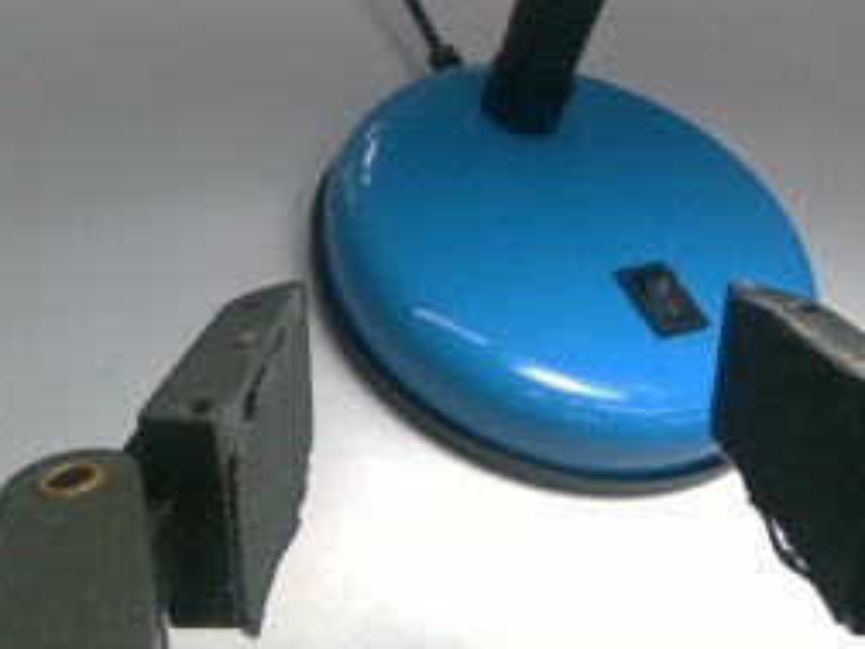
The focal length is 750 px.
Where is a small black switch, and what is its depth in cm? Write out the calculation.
Position in the image: (660, 297)
Endpoints: (637, 265), (686, 332)
Size in the image = √((686 − 637)² + (332 − 265)²) = 83 px
Actual size ≈ 2.1 cm
Distance = focal length × actual size ÷ size in the image = 750 × 2.1 ÷ 83 = 19.0 cm
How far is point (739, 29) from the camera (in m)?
0.35
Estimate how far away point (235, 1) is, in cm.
27.0
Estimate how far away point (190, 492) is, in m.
0.07
